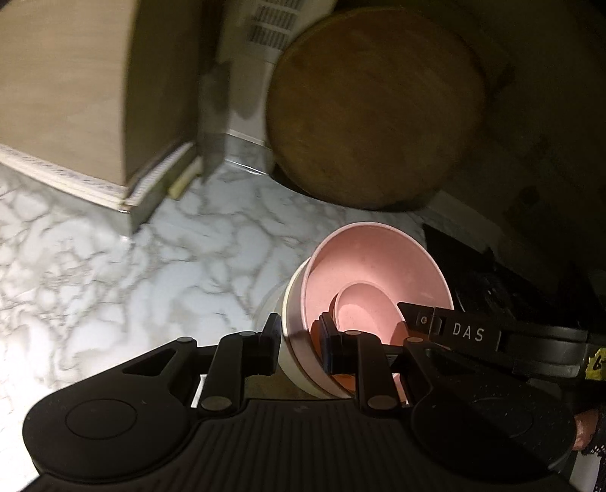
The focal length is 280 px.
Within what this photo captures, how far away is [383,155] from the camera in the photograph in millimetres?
448

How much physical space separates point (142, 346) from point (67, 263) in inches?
6.08

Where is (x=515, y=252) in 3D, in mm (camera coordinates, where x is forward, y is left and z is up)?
(722, -693, 0)

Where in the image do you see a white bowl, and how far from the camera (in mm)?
[294, 341], 145 mm

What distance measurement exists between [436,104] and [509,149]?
333 millimetres

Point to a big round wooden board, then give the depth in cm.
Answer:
(375, 110), 37.7 cm

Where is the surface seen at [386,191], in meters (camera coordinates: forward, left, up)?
(0.517, -0.165, 0.116)

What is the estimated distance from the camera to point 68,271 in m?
0.266

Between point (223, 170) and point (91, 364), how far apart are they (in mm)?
385

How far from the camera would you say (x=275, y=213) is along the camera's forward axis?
462 millimetres

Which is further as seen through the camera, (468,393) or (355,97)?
(355,97)

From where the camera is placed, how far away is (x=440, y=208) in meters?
0.678

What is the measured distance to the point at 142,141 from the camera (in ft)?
0.935

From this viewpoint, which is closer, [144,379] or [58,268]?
[144,379]

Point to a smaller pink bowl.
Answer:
(356, 303)

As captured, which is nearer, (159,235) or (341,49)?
(341,49)

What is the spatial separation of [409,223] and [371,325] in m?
0.466

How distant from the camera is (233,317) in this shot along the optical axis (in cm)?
32.1

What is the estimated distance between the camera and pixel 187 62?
28.4 cm

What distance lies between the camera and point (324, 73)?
32.8cm

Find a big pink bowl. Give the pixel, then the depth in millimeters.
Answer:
[379,273], 203 millimeters
